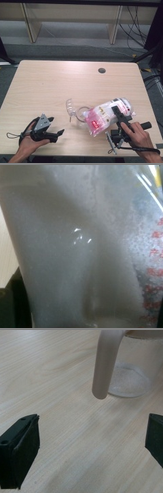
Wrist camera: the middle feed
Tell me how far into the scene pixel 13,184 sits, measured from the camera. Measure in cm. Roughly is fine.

7 cm.

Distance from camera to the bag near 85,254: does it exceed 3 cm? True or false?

True.

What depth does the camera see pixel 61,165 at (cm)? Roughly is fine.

6 cm.

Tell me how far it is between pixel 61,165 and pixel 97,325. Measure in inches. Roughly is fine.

3 in.

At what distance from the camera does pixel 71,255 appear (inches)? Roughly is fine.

3 in.

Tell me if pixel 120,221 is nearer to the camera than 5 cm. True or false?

False.

